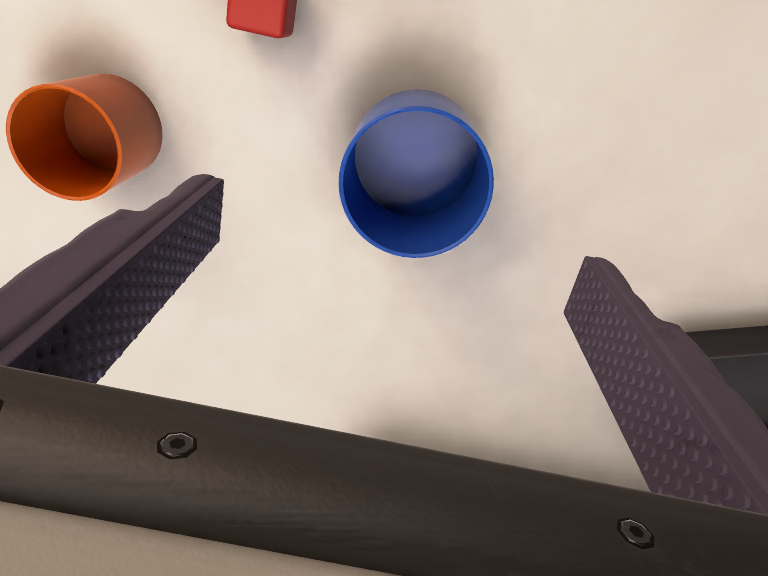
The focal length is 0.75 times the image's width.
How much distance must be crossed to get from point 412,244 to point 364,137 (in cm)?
8.6

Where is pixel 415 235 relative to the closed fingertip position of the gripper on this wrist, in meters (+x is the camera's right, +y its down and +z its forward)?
(0.015, -0.020, 0.175)

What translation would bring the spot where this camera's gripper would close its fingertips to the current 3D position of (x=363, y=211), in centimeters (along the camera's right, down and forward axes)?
(-1.9, -3.5, 16.9)

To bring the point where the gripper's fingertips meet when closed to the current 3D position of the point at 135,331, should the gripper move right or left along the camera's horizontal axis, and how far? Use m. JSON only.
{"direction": "left", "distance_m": 0.068}

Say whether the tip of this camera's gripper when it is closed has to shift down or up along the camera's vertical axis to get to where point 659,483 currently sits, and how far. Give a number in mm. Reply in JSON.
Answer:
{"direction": "down", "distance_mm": 59}

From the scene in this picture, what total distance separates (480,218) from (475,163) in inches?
2.92

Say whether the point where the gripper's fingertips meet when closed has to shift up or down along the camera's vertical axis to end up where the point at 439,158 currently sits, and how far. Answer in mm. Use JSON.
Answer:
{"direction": "up", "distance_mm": 75}

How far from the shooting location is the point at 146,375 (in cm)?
49.5

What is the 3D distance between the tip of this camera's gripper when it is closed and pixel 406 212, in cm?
21.4

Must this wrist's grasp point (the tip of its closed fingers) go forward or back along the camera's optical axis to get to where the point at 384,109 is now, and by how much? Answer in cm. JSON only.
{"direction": "forward", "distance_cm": 12.4}

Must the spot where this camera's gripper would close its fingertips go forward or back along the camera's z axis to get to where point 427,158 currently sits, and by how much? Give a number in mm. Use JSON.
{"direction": "forward", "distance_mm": 192}

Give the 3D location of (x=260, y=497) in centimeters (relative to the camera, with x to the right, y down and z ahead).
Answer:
(-1.4, 2.4, 6.6)

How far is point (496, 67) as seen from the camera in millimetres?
375

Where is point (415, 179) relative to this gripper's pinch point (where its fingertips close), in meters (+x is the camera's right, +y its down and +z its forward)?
(0.016, -0.062, 0.199)

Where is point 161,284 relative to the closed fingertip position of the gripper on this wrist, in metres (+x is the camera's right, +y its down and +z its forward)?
(-0.067, 0.013, -0.049)

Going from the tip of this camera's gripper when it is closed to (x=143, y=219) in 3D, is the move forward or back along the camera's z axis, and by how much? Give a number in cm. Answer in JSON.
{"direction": "back", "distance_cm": 5.4}

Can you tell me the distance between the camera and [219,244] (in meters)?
0.439

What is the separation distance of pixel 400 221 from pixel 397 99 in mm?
87

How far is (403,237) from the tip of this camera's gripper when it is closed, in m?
0.171

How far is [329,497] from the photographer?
0.224ft
